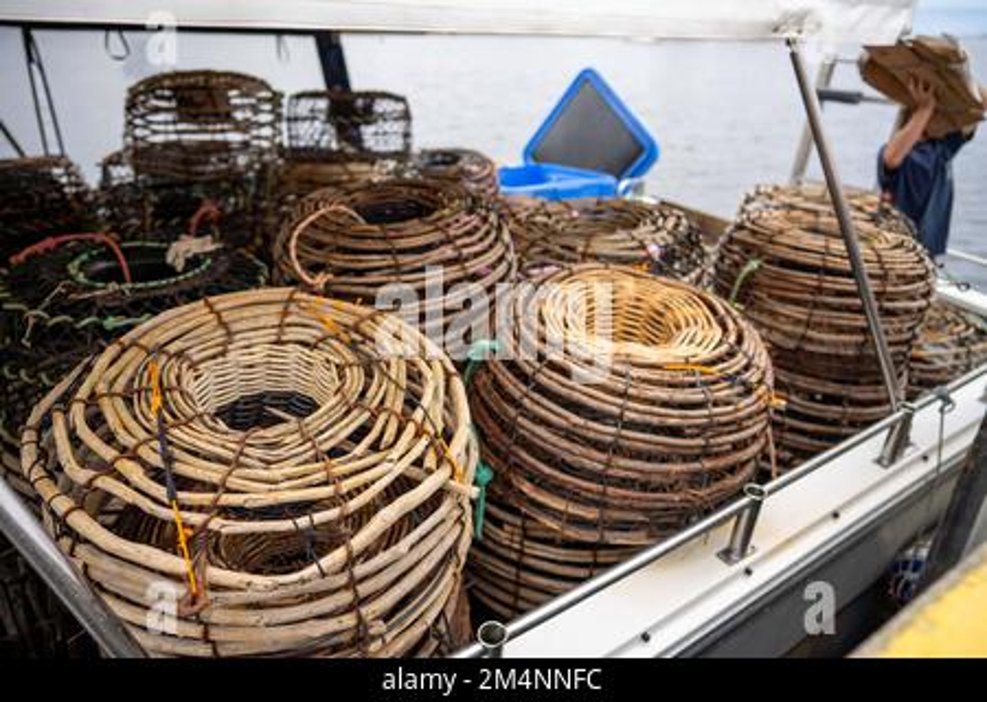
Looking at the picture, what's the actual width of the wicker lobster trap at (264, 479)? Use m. 0.80 metres
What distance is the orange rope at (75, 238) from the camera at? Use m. 2.01 metres
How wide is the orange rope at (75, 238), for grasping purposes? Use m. 0.01 metres
